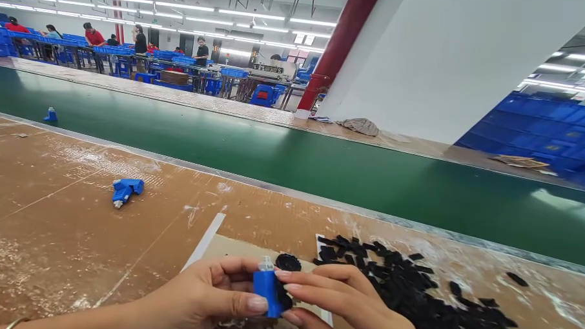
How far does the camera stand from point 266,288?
179 millimetres

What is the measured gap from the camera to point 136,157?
42.2cm

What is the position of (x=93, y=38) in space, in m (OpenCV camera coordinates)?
(-4.770, -4.152, 3.673)

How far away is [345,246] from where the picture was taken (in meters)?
0.392

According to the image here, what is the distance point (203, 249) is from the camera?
28.8cm

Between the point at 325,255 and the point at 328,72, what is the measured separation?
2.007 m

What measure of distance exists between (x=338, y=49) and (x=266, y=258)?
2189 mm

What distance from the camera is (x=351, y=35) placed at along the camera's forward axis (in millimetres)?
1831

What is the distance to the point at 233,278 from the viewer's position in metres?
0.210

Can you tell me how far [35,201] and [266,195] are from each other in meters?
0.415

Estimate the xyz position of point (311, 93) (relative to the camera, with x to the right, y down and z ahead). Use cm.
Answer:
(15.3, -85.1, 194.2)

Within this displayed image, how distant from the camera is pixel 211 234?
1.033ft

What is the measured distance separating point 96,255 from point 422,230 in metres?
0.600

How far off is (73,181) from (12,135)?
12.08 inches

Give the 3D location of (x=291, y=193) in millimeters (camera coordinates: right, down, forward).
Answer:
(-7, 86, 500)

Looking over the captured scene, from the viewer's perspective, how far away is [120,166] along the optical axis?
0.376m

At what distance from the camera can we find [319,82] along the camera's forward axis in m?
1.920

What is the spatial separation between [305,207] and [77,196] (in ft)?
1.420
